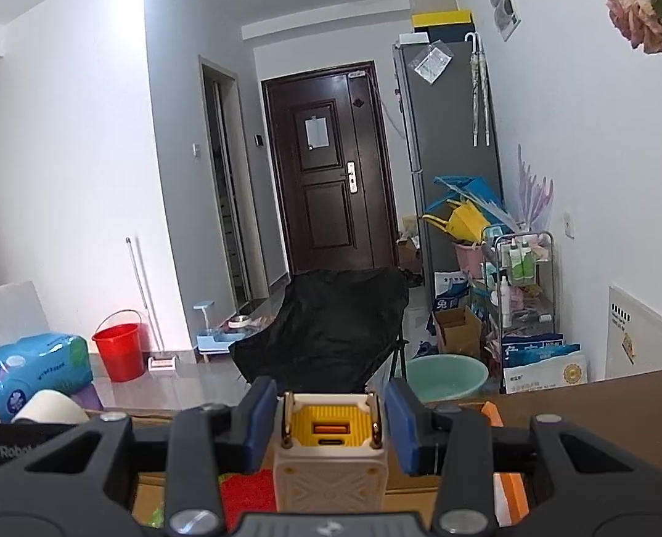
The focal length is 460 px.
farther from viewpoint the surface at (148,396) vs the surface at (584,258) = surface at (148,396)
the surface at (133,34) distance from lens (metres) = 2.36
camera range gap the surface at (373,113) over the surface at (318,532) (metres) = 4.29
the surface at (148,396) to the surface at (584,258) straight line (metres) = 2.23
Euclidean the surface at (133,34)–the surface at (373,113) (metres) = 2.57
measured depth of the surface at (192,98) (metres) = 3.02
